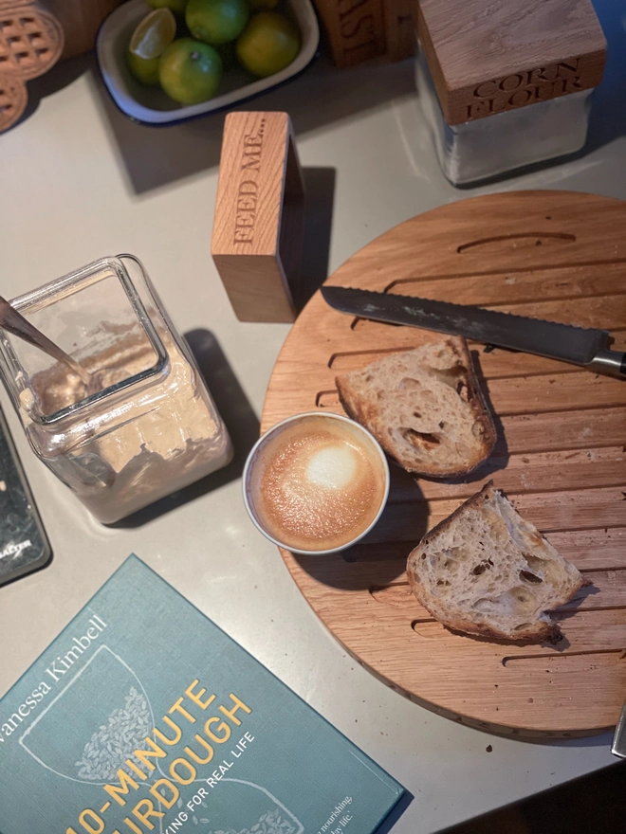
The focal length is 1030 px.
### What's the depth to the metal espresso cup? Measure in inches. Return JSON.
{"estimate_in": 24.4}

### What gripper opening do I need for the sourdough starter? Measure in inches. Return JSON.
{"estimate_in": 4.4}

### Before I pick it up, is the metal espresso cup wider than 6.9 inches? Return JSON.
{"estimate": false}

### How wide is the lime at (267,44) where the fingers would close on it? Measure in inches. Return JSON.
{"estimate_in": 1.8}

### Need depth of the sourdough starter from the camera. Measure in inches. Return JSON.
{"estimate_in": 23.6}

